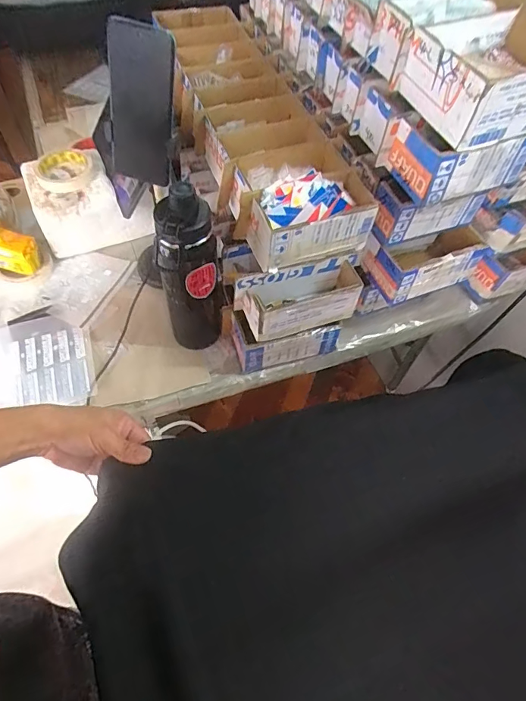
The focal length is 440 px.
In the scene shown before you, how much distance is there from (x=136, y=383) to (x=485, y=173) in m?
0.563

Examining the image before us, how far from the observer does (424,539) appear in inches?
17.80

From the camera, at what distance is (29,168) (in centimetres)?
77.8

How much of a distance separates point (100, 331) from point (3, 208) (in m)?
0.369

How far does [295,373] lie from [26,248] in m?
0.506

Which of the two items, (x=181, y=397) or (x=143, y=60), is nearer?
(x=143, y=60)

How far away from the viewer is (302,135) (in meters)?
0.659

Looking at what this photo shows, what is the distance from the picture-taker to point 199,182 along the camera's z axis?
2.410 ft

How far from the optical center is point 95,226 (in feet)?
2.598

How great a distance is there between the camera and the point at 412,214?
1.957 feet

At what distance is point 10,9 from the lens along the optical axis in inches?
54.38

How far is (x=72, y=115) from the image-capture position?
1174 mm

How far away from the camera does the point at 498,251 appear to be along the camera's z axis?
0.718 meters

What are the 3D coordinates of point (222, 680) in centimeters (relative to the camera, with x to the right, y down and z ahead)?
(-3.9, 31.4, 41.5)

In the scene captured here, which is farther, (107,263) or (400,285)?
(107,263)

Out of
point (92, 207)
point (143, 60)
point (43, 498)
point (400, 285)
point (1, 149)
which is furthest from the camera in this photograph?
point (1, 149)

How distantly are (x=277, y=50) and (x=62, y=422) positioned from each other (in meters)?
0.760

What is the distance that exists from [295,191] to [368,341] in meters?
0.300

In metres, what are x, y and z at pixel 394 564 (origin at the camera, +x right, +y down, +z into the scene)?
(0.134, 0.218, 0.445)

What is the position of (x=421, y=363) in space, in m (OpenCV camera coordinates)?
(0.400, 0.033, 1.101)

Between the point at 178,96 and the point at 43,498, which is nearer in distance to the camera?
the point at 178,96

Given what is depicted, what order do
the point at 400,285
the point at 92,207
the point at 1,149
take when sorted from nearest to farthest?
1. the point at 400,285
2. the point at 92,207
3. the point at 1,149

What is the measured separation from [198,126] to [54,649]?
69.3cm
